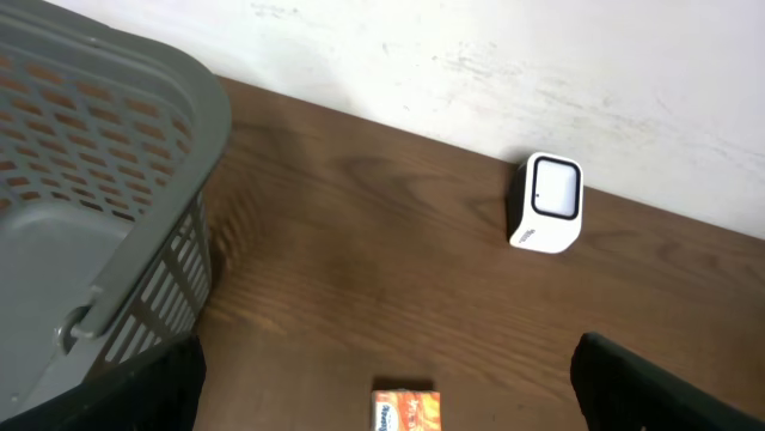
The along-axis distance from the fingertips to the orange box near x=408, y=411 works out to 20 cm.
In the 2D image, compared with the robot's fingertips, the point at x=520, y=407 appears lower.
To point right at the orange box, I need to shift 2 cm to the right and 29 cm down.
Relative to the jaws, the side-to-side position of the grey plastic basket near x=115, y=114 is 22 cm to the left.
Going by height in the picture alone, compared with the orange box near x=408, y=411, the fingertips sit higher.
